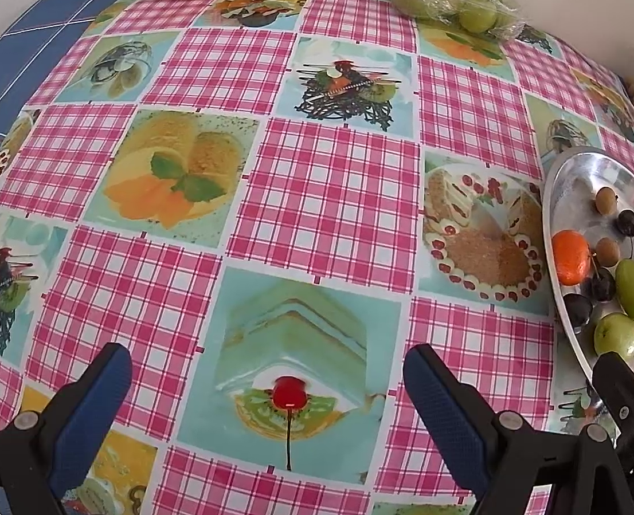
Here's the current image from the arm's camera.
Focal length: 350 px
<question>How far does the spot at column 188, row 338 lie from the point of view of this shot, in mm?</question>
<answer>200</answer>
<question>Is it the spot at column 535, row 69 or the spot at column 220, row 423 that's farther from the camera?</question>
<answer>spot at column 535, row 69</answer>
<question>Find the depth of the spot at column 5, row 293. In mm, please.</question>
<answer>196</answer>
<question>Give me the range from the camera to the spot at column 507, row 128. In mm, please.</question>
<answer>284</answer>
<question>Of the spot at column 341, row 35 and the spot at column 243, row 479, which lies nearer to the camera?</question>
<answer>spot at column 243, row 479</answer>
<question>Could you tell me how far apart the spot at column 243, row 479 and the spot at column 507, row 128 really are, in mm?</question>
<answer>352</answer>
